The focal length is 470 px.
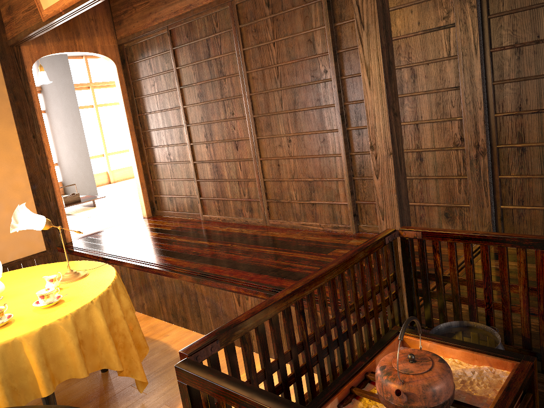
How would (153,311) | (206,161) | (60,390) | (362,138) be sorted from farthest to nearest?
(206,161) → (153,311) → (362,138) → (60,390)

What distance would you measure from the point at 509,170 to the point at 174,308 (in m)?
2.50

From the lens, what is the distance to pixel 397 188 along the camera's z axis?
81.3 inches

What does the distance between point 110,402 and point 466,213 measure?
8.20 ft

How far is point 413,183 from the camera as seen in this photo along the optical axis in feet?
11.0

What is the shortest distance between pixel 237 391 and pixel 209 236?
3.34 meters

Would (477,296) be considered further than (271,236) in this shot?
No

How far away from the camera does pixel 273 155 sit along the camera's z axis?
4.12 metres

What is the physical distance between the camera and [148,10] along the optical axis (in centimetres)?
479

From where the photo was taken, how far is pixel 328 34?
3452 mm

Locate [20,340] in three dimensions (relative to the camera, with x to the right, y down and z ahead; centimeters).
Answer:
(-111, 66, 209)

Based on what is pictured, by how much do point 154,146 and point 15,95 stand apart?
1.47m

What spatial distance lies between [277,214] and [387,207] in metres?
2.21

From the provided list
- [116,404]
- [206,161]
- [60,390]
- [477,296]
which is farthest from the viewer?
[206,161]

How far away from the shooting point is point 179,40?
15.1 ft

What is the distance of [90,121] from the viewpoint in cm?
1381

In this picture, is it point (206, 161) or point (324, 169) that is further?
point (206, 161)

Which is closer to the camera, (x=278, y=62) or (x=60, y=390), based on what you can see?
(x=60, y=390)

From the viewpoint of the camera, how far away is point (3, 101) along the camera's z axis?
4455 millimetres

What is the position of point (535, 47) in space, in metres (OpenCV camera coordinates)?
(1.48, -0.80, 2.65)

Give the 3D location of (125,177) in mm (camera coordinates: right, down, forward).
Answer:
(-3125, -281, 10020)

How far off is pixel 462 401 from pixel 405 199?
1040 millimetres

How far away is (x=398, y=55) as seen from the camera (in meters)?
3.20
